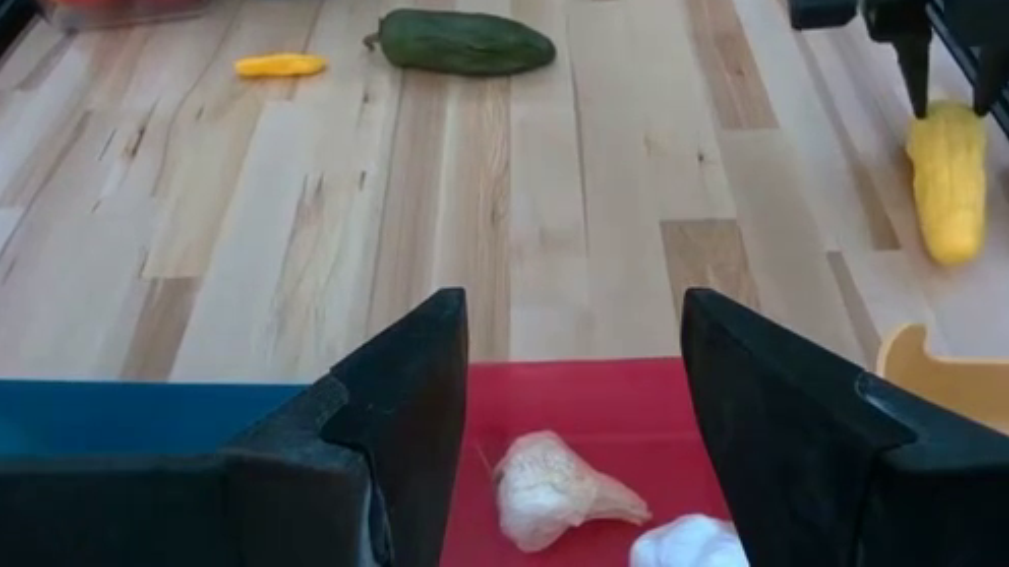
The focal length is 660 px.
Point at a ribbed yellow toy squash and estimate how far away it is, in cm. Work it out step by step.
Pixel: (948, 139)
Edge pixels: (914, 182), (985, 182)
Apparent size = 985 - 914 = 71 px
True size ~ 3.8 cm
Distance from the camera = focal length * true size / apparent size = 660 * 3.8 / 71 = 35.3 cm
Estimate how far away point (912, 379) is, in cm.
26.9
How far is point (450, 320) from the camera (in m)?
0.092
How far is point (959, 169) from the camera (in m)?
0.363
